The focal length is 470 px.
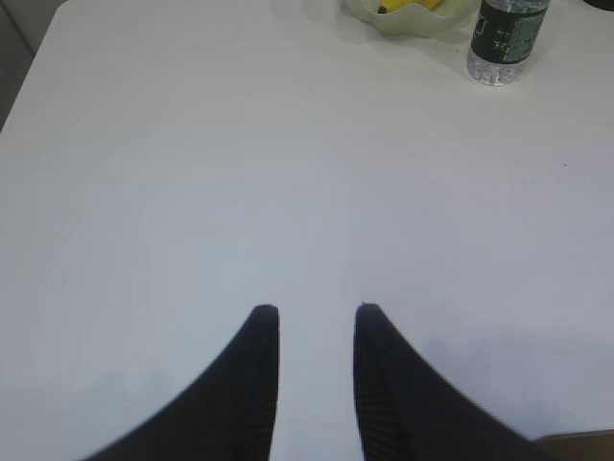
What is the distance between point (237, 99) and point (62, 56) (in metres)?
0.230

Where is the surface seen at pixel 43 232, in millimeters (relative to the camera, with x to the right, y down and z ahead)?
(-230, 16, 414)

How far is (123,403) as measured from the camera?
328 millimetres

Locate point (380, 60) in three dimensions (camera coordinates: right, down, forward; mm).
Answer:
(82, -173, 534)

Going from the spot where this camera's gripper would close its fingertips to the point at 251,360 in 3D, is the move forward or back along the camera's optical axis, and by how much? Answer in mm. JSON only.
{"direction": "back", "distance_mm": 31}

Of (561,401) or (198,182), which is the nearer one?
(561,401)

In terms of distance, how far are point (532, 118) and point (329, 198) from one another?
0.223m

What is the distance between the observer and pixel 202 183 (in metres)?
0.438

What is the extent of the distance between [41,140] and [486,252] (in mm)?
437

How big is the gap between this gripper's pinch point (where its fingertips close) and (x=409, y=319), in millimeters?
248

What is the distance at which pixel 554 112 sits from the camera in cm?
47.3

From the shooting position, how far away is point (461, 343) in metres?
0.341

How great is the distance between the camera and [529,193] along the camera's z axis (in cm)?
41.5

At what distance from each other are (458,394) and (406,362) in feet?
0.038

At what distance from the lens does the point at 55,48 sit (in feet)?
1.881

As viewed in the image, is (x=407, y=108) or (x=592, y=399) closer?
(x=592, y=399)

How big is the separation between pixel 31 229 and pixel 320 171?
261 mm

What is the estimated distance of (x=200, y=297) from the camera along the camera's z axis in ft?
1.219

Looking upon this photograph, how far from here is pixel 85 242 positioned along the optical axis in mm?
406

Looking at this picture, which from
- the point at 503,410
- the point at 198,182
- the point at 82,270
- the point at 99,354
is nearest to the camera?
the point at 503,410

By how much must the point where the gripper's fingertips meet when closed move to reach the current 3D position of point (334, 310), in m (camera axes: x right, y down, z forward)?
(0.018, 0.042, 0.239)

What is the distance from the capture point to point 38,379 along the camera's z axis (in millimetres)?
340

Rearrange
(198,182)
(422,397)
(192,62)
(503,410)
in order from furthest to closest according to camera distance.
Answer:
(192,62)
(198,182)
(503,410)
(422,397)

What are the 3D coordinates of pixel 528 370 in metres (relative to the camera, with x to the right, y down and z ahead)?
(0.152, 0.108, 0.328)

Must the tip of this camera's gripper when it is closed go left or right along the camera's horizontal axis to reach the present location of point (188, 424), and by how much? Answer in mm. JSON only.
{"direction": "left", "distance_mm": 20}

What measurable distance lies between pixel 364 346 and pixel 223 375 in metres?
0.032
